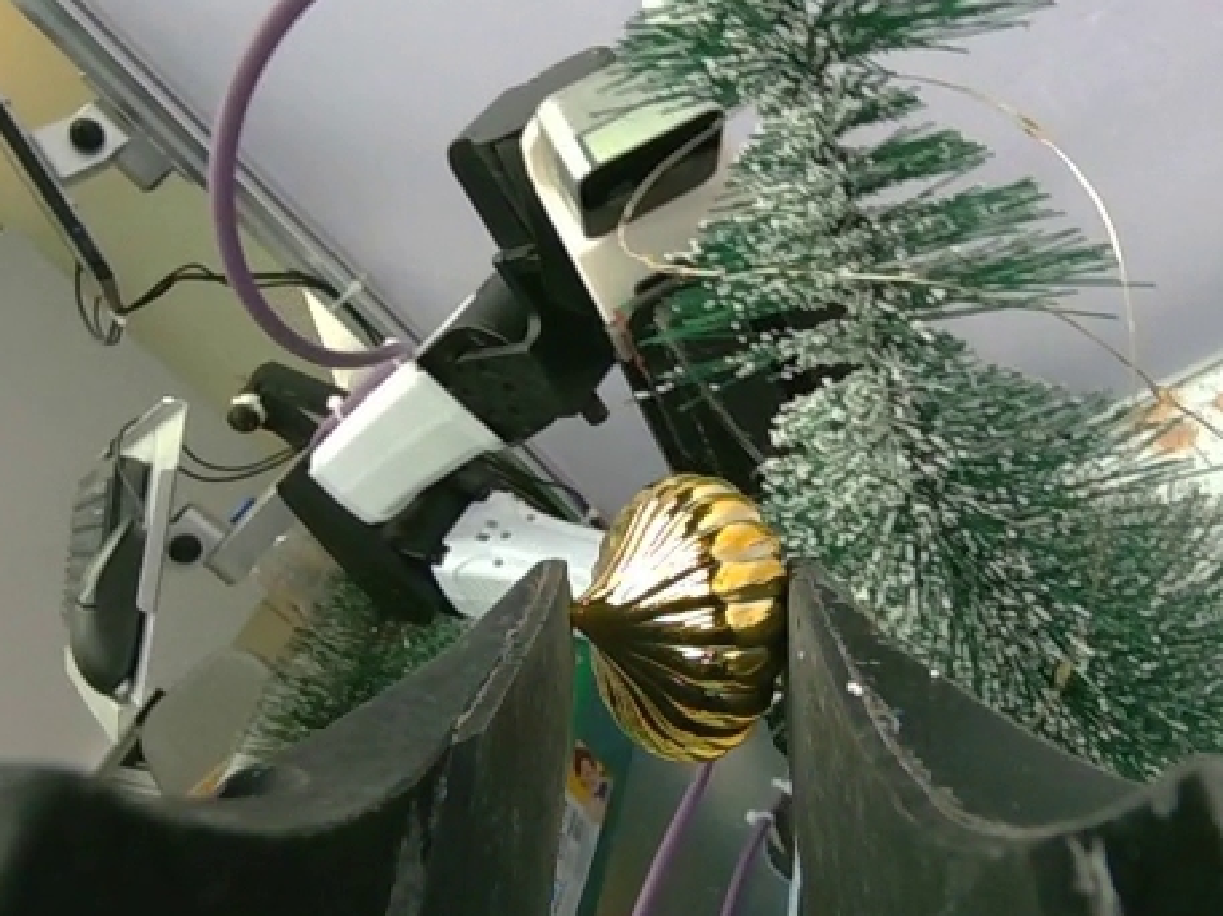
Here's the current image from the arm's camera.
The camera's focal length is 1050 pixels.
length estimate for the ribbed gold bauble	0.038 m
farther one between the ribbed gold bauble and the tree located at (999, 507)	The tree
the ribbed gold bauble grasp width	0.023 m
